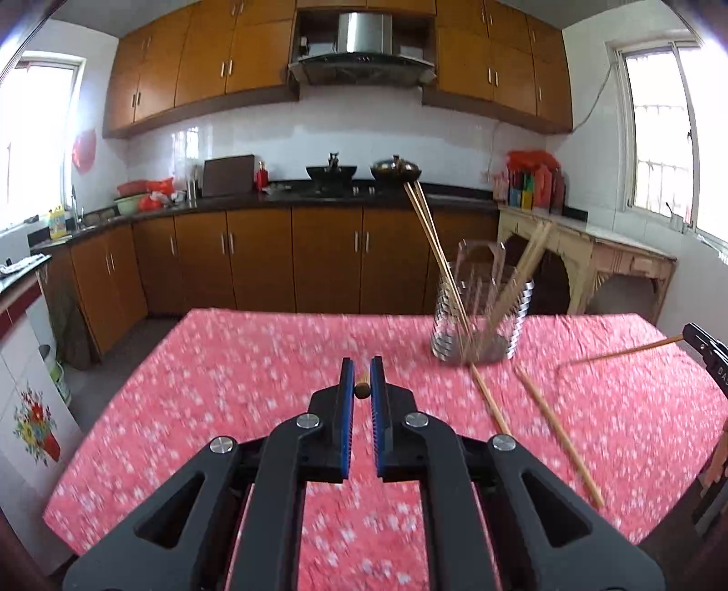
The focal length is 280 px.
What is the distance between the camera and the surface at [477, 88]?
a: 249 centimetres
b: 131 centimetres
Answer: b
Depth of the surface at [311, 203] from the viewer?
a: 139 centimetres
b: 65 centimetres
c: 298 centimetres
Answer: a
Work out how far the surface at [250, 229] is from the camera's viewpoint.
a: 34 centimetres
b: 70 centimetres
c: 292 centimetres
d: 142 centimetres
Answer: d
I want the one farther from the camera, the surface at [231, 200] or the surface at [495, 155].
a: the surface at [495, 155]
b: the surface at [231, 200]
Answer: a
